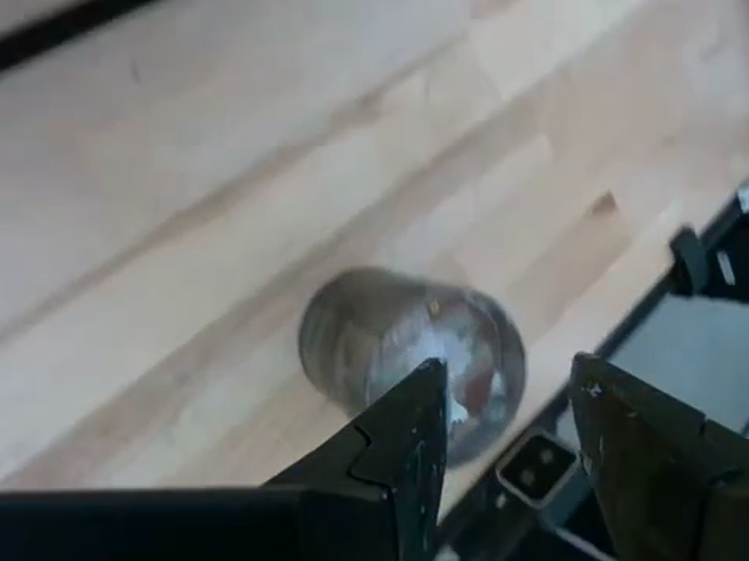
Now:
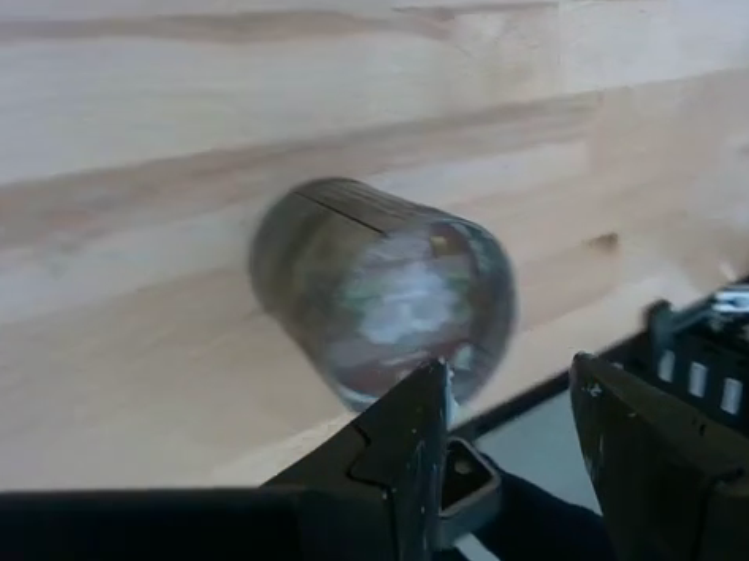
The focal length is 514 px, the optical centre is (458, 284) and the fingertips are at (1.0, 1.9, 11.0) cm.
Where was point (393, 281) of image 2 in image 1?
[412, 354]
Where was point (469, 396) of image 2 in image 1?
[514, 413]
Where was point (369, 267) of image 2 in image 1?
[387, 354]
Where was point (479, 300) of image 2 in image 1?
[490, 332]
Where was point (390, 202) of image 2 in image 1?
[387, 287]
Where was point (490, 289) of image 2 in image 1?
[494, 322]
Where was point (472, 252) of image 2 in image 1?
[467, 301]
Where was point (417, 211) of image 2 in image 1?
[408, 292]
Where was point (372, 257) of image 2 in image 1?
[387, 344]
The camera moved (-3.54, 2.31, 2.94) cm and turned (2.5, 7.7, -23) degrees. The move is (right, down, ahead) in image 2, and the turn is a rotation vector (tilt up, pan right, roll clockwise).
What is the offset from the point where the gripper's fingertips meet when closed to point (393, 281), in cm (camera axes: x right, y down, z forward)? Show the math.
Same point in image 1: (412, 354)
Lens distortion: small
With the camera's turn undone = (412, 354) rotated by (-2.5, -7.7, 23) degrees = (313, 340)
Shift in x = 313 - 393 = -80 px
Pixels from centre = 313 - 458 = -145 px
Depth = (focal length · move right - pixels from centre · move ahead) / shift = (514 · (-3.54) - (-145) · 2.94) / (-80) = (-1819.56 - (-426.3)) / (-80) = -1393.26 / (-80) = 17.4 cm
Right of the camera = (x - centre x) · depth / focal length = (393 - 458) · 17.4 / 514 = -2.2 cm
Down from the camera = (y - centre y) · depth / focal length = (281 - 284) · 17.4 / 514 = -0.1 cm
From the fingertips = (right, down, depth) - fingertips = (-2.2, -0.1, 17.4) - (1.0, 1.9, 11.0) = (-3.2, -2.0, 6.4) cm
Is that point where the fingertips would close? no
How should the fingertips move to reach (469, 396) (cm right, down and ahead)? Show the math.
Same point in image 1: (514, 413)
Lens distortion: small
With the camera's turn undone = (514, 413) rotated by (-2.5, -7.7, 23) degrees = (387, 435)
Shift in x = 387 - 469 = -82 px
Pixels from centre = 387 - 458 = -71 px
Depth = (focal length · move right - pixels from centre · move ahead) / shift = (514 · (-3.54) - (-71) · 2.94) / (-82) = (-1819.56 - (-208.74)) / (-82) = -1610.82 / (-82) = 19.6 cm
Right of the camera = (x - centre x) · depth / focal length = (469 - 458) · 19.6 / 514 = 0.4 cm
Down from the camera = (y - centre y) · depth / focal length = (396 - 284) · 19.6 / 514 = 4.3 cm
From the fingertips = (right, down, depth) - fingertips = (0.4, 4.3, 19.6) - (1.0, 1.9, 11.0) = (-0.6, 2.4, 8.6) cm
Is that point where the fingertips would close? no
